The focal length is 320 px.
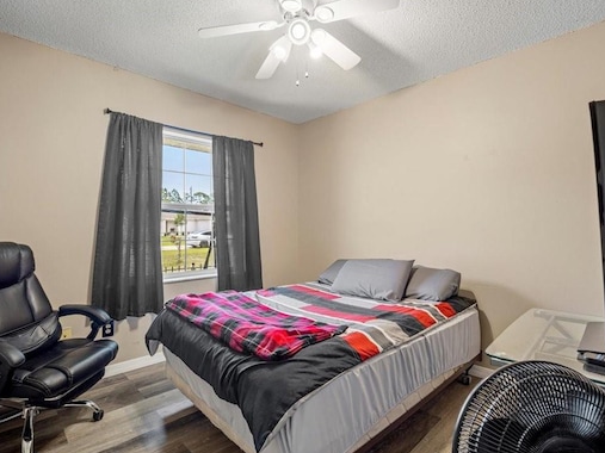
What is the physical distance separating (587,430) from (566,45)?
273 cm

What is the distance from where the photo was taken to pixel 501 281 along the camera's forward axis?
257 cm

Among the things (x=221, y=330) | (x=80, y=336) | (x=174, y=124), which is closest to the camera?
(x=221, y=330)

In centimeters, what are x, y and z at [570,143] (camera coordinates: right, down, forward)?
(185, -57, 230)

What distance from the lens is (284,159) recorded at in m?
3.98

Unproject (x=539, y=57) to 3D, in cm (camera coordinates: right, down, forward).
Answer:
(173, -124, 242)

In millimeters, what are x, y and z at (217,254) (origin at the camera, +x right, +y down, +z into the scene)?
(-876, 287, 3190)

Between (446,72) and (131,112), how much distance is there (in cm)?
277

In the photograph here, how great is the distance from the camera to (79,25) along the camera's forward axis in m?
2.06

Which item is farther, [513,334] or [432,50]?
[432,50]

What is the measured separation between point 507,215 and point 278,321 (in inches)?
78.4

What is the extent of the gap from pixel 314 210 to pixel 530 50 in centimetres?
241

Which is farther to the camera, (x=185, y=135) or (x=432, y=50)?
(x=185, y=135)

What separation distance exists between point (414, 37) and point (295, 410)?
246 cm

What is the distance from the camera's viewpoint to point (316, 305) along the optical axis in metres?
2.33

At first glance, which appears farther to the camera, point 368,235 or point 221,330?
point 368,235

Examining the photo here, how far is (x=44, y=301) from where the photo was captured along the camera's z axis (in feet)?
6.76

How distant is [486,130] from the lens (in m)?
2.67

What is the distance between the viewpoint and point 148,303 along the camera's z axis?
2.69m

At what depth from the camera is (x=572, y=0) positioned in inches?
78.2

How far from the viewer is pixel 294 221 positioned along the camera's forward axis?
4078 mm

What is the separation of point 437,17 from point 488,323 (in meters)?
2.29

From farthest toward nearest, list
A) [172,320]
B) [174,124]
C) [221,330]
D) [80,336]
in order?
1. [174,124]
2. [80,336]
3. [172,320]
4. [221,330]
